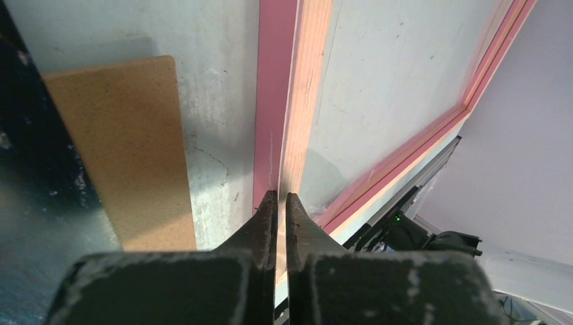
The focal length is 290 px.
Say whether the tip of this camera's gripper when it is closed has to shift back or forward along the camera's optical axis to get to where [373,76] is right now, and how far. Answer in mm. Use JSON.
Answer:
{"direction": "forward", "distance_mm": 47}

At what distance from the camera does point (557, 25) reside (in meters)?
0.491

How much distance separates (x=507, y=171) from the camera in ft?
2.098

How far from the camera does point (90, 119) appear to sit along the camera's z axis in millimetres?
78

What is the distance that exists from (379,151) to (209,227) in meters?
0.191

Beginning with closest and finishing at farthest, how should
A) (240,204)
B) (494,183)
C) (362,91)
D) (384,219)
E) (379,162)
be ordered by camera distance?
(240,204) < (362,91) < (379,162) < (384,219) < (494,183)

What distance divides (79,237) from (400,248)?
0.501 metres

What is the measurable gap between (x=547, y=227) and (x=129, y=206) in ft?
2.716

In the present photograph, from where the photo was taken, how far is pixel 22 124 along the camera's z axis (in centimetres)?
6.8

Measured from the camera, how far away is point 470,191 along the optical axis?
717mm

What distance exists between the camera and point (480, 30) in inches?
12.90

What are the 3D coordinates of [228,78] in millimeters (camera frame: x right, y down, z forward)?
(-23, -33, 111)

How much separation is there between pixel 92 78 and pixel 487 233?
88.4 centimetres

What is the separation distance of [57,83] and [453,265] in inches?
3.45

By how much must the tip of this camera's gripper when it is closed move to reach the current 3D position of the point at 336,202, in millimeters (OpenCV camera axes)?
(46, 17, 117)

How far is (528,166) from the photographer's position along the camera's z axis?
60.8 centimetres

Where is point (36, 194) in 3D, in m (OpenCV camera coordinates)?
(-0.068, 0.008, 0.078)

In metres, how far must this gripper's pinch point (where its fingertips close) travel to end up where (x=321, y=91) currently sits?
0.062

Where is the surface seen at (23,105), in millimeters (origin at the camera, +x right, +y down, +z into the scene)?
(-61, -13, 66)

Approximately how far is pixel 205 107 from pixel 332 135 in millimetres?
108

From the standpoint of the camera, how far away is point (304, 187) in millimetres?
208

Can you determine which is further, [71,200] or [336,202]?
[336,202]

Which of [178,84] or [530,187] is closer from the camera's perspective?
[178,84]

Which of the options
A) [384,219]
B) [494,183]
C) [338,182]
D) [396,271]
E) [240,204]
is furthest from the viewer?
[494,183]

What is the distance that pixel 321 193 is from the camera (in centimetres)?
23.5

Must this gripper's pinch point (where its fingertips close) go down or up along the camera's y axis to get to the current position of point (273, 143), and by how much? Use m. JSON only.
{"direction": "up", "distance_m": 0.027}

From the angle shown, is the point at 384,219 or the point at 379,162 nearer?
the point at 379,162
